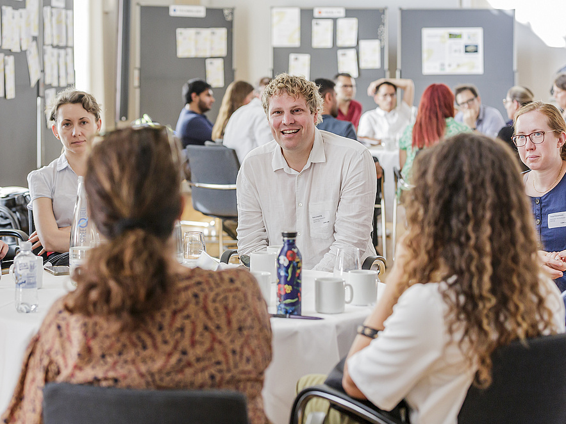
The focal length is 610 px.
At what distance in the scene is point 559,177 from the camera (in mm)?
2404

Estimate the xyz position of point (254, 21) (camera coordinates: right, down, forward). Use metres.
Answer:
(-0.40, -2.62, 8.34)

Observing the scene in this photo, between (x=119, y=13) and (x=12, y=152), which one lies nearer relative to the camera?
(x=12, y=152)

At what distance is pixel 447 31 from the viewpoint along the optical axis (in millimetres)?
7741

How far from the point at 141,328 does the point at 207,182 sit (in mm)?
3520

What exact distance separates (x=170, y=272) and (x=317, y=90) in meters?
1.77

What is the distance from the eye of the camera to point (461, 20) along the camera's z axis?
7.74 meters

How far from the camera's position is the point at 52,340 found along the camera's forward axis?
1.10m

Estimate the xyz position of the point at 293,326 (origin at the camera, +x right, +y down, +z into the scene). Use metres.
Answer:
(0.03, 0.28, 1.48)

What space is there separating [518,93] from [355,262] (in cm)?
436

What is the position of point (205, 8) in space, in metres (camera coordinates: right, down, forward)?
(-1.01, -2.65, 7.89)

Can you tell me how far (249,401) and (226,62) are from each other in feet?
23.9

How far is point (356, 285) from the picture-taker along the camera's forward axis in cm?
170

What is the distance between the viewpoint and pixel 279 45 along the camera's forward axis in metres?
7.94

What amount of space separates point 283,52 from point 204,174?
3.91 meters

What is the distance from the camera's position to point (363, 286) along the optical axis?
170 centimetres

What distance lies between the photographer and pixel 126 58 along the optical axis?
7.49m

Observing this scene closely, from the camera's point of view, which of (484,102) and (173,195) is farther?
(484,102)

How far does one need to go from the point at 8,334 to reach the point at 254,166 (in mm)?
1402

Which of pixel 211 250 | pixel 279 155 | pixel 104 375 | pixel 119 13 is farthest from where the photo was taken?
pixel 119 13

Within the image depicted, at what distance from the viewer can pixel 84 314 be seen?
1.03m

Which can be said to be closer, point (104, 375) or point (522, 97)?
point (104, 375)

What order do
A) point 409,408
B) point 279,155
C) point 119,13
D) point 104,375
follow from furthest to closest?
point 119,13
point 279,155
point 409,408
point 104,375
